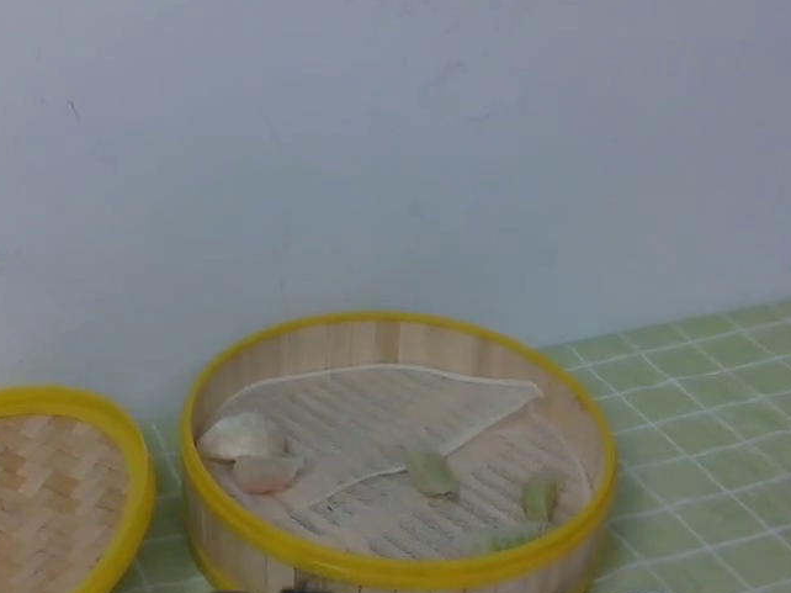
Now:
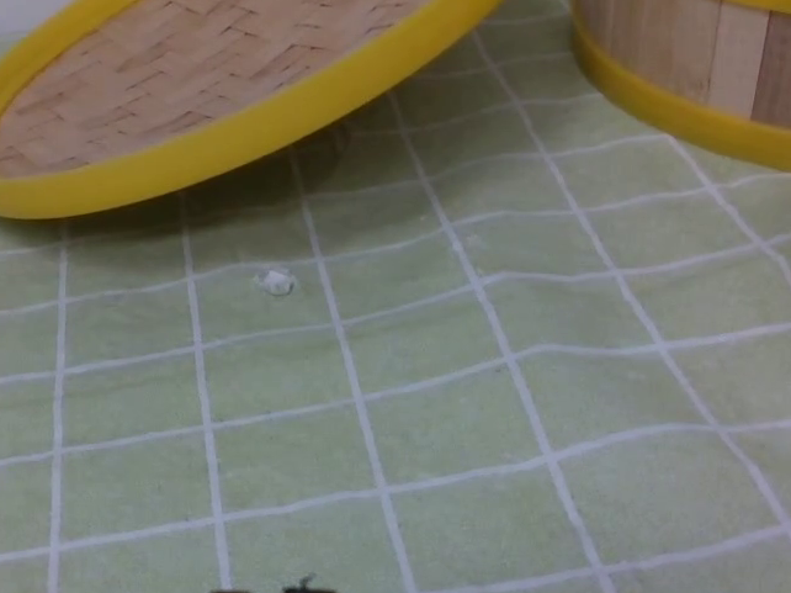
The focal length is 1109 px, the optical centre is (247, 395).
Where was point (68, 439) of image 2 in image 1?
out of view
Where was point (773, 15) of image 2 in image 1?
[296, 569]
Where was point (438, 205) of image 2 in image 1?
out of view
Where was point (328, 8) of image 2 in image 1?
[8, 511]
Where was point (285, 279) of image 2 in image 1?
out of view
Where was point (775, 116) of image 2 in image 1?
out of view
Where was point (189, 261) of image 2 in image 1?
out of view
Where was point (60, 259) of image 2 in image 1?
out of view
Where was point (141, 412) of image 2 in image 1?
out of view
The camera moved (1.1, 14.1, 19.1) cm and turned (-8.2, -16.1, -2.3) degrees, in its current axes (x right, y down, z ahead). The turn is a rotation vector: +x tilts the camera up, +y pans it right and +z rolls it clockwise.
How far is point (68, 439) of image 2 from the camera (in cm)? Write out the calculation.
Match in image 1: out of view, so can't triangulate
Estimated depth ≈ 35.0 cm
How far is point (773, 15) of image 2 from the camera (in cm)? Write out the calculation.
Match in image 1: (296, 569)
Lens distortion: small
With the camera's turn undone = (296, 569) rotated by (8.2, 16.1, 2.3) degrees = (614, 421)
Shift in y = 421 − 15 = 406 px
Pixels from centre = 421 − 395 = 26 px
Depth = (focal length × move down − pixels from centre × move ahead) ÷ shift = (1109 × 14.1 − 26 × 19.1) ÷ 406 = (15636.9 − 496.6) ÷ 406 = 15140.3 ÷ 406 = 37.3 cm
